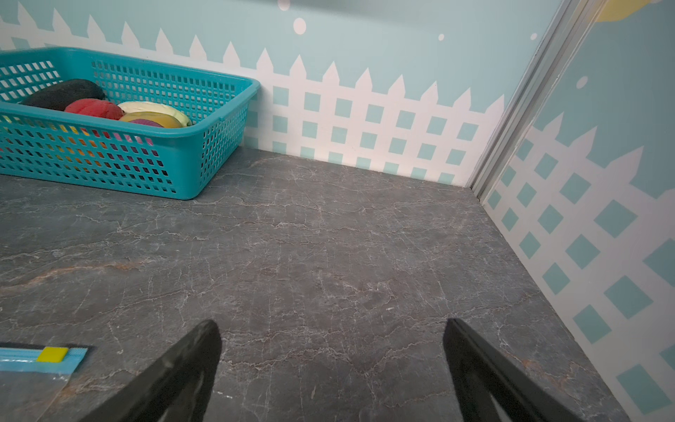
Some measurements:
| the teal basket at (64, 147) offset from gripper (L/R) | 29.1cm to the left. |
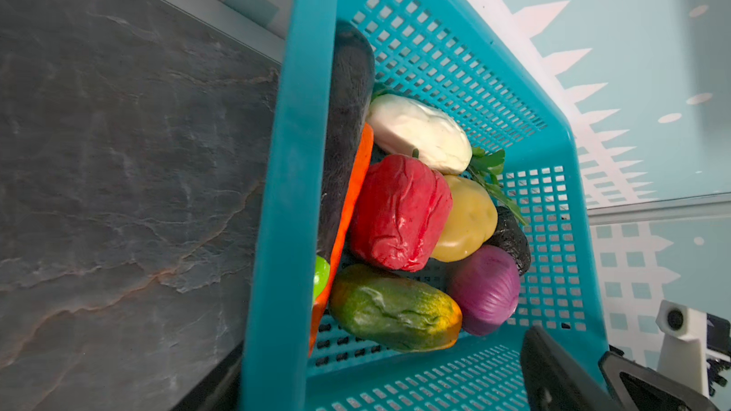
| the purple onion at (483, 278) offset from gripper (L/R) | 7.3cm to the right. |
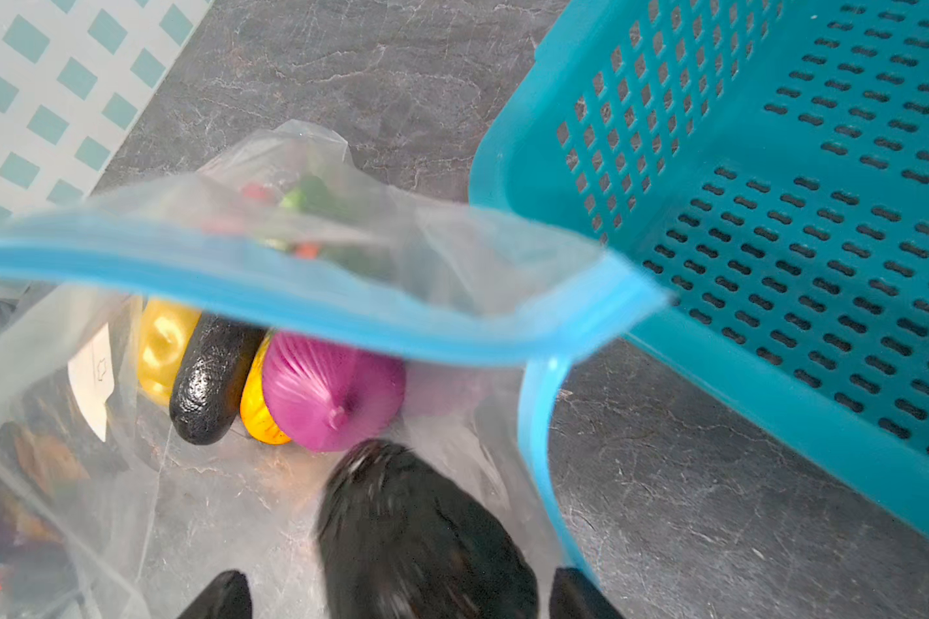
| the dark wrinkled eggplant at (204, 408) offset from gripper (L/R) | 11.4cm to the left. |
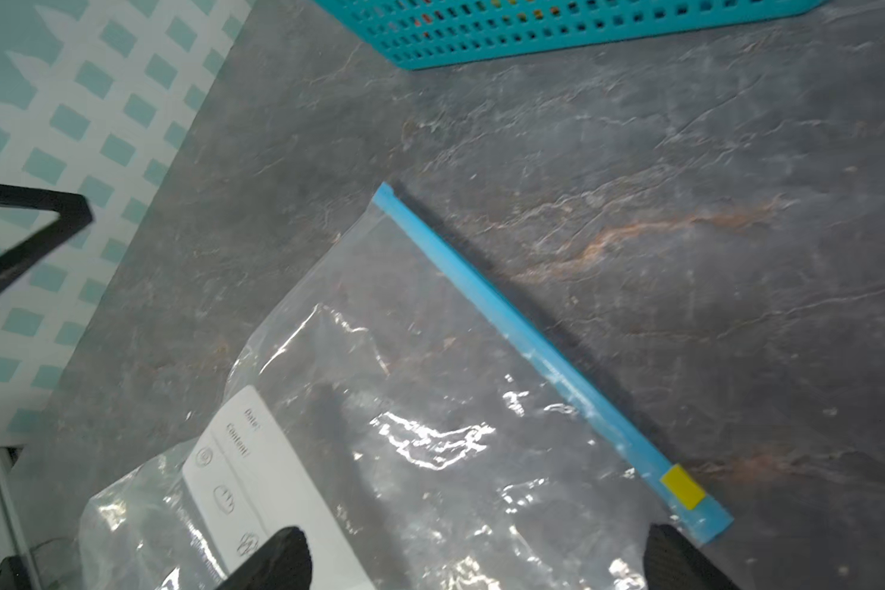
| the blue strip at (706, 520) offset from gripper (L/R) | 8.7cm to the right. |
